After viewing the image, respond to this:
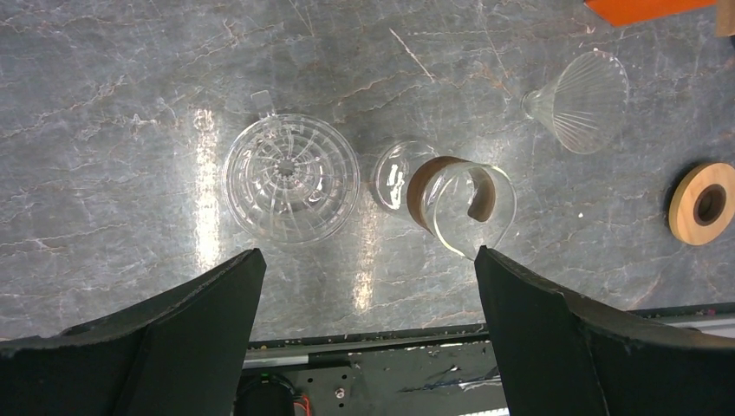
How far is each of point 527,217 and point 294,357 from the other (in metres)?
0.328

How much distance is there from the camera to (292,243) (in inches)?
15.13

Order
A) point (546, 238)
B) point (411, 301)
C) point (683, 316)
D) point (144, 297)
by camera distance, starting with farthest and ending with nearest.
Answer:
point (683, 316), point (546, 238), point (411, 301), point (144, 297)

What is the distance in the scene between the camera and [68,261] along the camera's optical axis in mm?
333

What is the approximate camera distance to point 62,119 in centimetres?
30.5

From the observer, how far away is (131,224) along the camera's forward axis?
13.40 inches

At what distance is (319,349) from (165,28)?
1.167 feet

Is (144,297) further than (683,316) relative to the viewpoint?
No

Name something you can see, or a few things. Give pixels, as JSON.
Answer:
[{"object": "clear dripper", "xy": [589, 104]}]

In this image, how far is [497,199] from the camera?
0.316 meters

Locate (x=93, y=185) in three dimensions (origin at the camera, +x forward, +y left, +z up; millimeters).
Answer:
(324, 245, 21)

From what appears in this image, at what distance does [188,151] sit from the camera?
0.338 meters

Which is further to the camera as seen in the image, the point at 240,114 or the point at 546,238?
the point at 546,238

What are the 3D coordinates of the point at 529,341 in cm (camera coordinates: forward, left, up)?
(9.9, -4.1, -3.5)

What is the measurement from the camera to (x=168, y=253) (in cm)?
35.6

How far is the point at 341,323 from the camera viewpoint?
431 millimetres

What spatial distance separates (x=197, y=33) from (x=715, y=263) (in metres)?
0.804

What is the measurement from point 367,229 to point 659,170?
1.395ft
